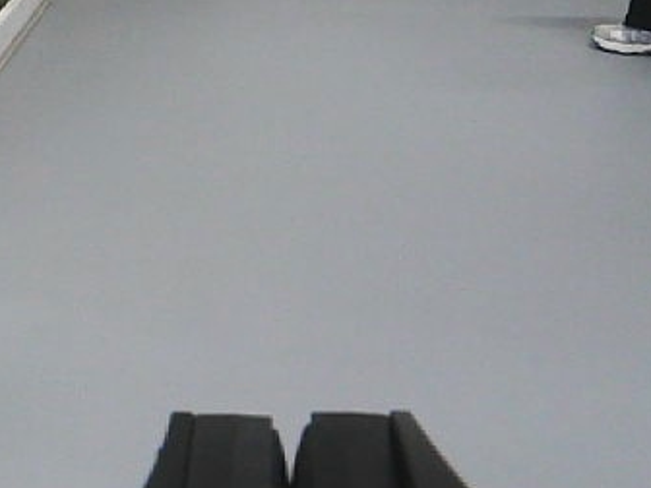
- I'd like the distance from the camera to pixel <597, 239>. Give it in m. Answer in JSON.
- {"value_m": 1.93}
- In this picture, how far from the camera is pixel <312, 215> (m)? Answer in JSON.
- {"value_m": 1.96}
- how far is it pixel <190, 370> to pixel <566, 316>
Give it in m. Answer in JSON.
- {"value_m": 0.66}
- What is the range offset of pixel <394, 59> behind pixel <566, 316> (m)? Answer in JSON.
- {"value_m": 1.03}
- How far into the scene is pixel <560, 448>, counting from the camera (m)? Answer in JSON.
- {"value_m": 1.42}
- Please tell me the depth of pixel <413, 24> as seen from the camera. Give it in m. Answer in JSON.
- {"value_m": 2.99}
